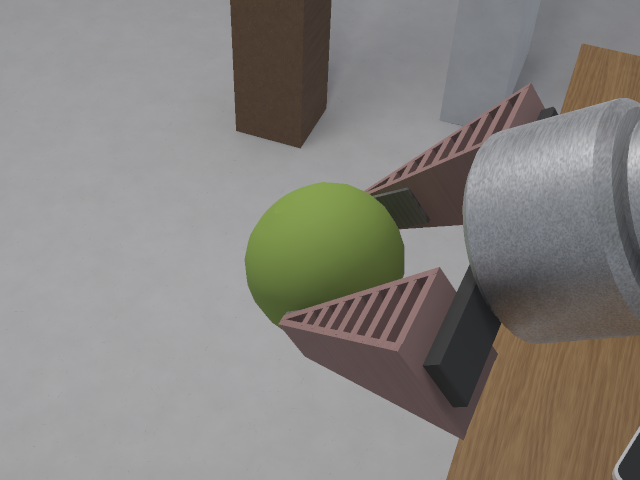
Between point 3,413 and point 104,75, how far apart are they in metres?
1.032

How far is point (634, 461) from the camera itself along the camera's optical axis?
55.7 cm

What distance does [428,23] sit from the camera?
2450 millimetres

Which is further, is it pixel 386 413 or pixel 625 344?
pixel 386 413

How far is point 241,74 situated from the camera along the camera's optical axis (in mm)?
1939

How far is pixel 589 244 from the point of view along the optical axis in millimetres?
228

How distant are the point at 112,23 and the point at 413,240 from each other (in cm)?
114.6

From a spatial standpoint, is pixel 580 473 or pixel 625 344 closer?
pixel 580 473

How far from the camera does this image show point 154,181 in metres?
1.928

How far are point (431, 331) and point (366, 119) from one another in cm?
190.0

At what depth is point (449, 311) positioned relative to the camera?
0.254 meters

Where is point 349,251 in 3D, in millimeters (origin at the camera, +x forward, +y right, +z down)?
(304, 11, 4)

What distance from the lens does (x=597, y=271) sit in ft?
0.751

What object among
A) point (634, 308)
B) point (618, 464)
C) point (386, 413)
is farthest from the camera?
point (386, 413)

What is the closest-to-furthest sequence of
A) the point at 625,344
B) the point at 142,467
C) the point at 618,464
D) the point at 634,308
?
the point at 634,308 < the point at 618,464 < the point at 625,344 < the point at 142,467

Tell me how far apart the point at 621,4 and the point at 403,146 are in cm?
100.0

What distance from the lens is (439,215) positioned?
0.337 m

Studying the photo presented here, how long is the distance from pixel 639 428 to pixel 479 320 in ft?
1.234

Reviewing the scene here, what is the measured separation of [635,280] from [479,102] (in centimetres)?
187.2

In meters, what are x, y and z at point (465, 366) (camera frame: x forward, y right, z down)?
(0.247, 0.042, 0.037)

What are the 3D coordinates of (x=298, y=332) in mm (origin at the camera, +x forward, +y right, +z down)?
(296, -7, 32)

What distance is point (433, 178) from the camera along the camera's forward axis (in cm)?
32.5
